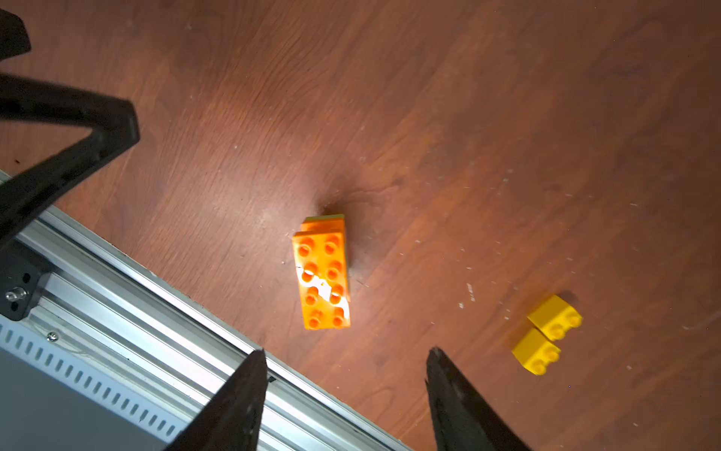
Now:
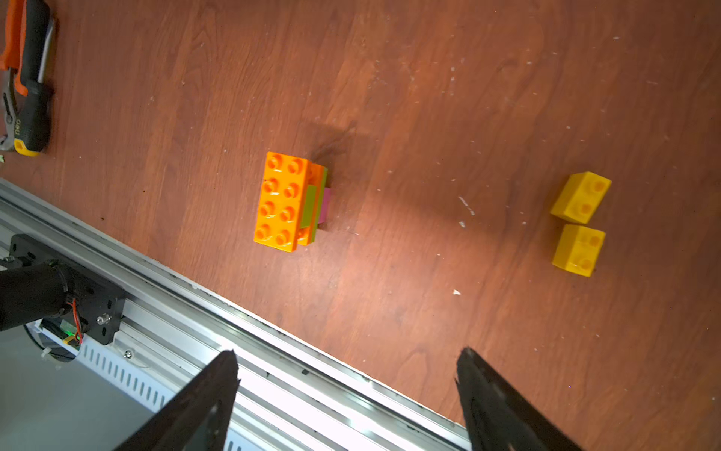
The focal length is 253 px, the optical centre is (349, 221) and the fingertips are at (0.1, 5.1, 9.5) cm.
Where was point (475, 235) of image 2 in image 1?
[468, 316]
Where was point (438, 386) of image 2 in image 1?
[394, 415]
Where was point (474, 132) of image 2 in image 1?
[502, 235]
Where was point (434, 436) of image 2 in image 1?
[378, 442]
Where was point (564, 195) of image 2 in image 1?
[543, 308]
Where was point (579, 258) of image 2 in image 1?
[537, 363]
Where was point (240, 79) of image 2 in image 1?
[280, 65]
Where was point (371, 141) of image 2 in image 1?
[411, 206]
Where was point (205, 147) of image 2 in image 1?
[208, 132]
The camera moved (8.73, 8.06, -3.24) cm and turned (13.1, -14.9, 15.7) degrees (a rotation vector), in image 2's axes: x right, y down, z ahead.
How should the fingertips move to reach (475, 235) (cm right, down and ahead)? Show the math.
Match in image 1: (468, 316)
Lens distortion: small
Corrected for the turn = (468, 316) rotated by (-13.1, 14.9, -15.7) degrees = (625, 357)
Parallax in x = 625 - 475 = 150 px
Pixels from centre = 625 - 349 = 276 px
Depth = (focal length * move right - pixels from centre * move ahead) / parallax = (253 * 8.73 - 276 * (-3.24)) / 150 = (2208.69 - (-894.24)) / 150 = 3102.93 / 150 = 20.7 cm
Right of the camera: about 10.4 cm
Down from the camera: about 1.0 cm
Offset = (right, down, depth) - fingertips = (10.4, 1.0, 20.7) - (0.1, 5.1, 9.5) = (10.3, -4.1, 11.2) cm
Is that point where the fingertips would close? no
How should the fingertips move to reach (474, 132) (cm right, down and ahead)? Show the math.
Match in image 1: (502, 235)
Lens distortion: small
Corrected for the turn = (502, 235) rotated by (-13.1, 14.9, -15.7) degrees = (623, 240)
Parallax in x = 623 - 474 = 149 px
Pixels from centre = 623 - 349 = 274 px
Depth = (focal length * move right - pixels from centre * move ahead) / parallax = (253 * 8.73 - 274 * (-3.24)) / 149 = (2208.69 - (-887.76)) / 149 = 3096.45 / 149 = 20.8 cm
Right of the camera: about 10.3 cm
Down from the camera: about -6.8 cm
Offset = (right, down, depth) - fingertips = (10.3, -6.8, 20.8) - (0.1, 5.1, 9.5) = (10.2, -11.9, 11.3) cm
Is that point where the fingertips would close? no
